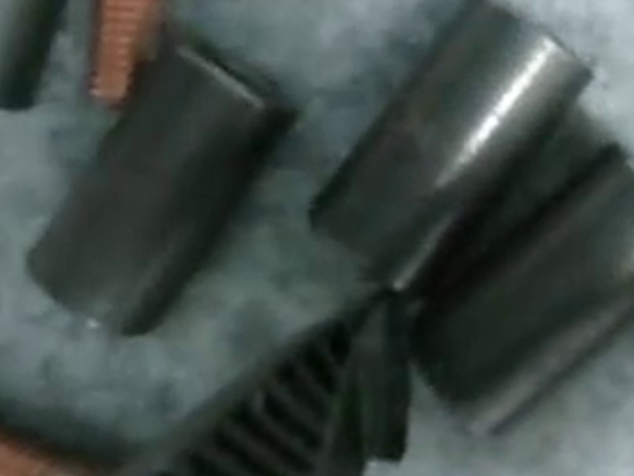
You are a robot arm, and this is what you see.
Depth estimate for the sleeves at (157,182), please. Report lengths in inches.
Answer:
About 4.8 inches.
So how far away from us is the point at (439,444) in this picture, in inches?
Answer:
About 5.0 inches.
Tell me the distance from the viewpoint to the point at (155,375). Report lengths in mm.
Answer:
About 138 millimeters.
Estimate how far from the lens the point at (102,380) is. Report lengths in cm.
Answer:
About 14.0 centimeters.
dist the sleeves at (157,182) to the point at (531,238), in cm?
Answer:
About 4.3 centimeters.
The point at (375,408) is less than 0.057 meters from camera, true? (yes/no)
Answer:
No.
